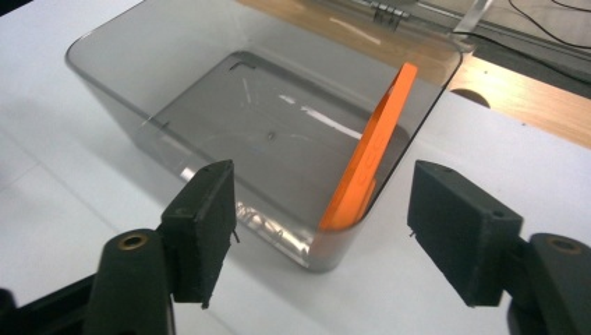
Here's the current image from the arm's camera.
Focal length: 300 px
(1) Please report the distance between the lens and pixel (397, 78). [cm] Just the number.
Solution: 21.9
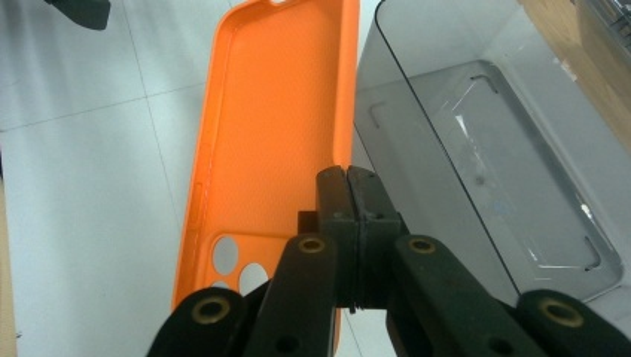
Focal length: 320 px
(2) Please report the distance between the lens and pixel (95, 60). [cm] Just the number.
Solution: 27.1
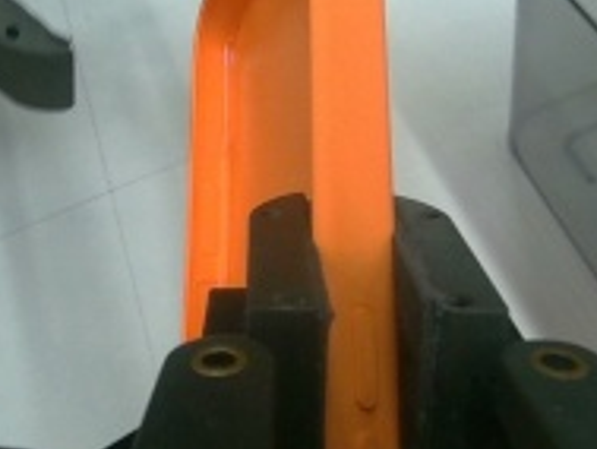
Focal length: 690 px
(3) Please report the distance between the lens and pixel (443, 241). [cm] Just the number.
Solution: 8.8
